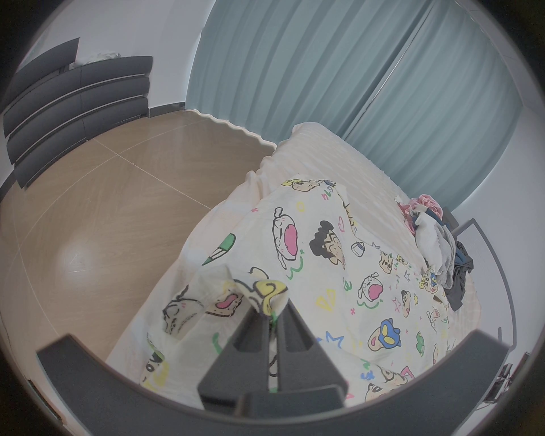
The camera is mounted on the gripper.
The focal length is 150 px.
Camera distance of the point at column 396, row 147?

99.1 centimeters.

Give the depth of the point at column 251, row 257 relative to the camera.

11.2 centimeters.

Say the depth of the point at column 249, row 151.

114.4 centimeters.

